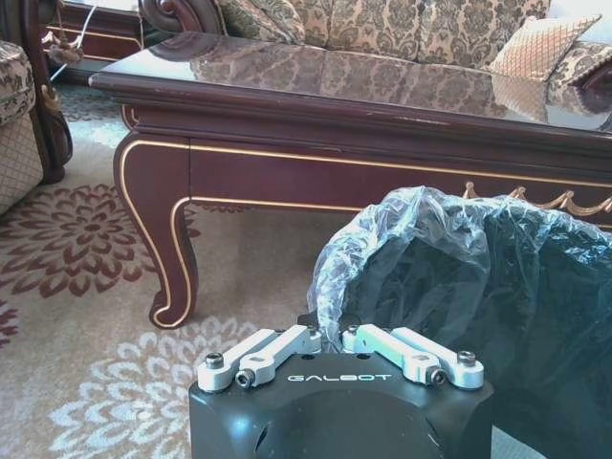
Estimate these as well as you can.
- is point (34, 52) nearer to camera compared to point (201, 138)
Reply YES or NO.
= NO.
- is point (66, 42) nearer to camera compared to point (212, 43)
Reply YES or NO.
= NO.
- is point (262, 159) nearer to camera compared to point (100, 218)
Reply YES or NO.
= YES.
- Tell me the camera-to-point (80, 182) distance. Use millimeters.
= 1258
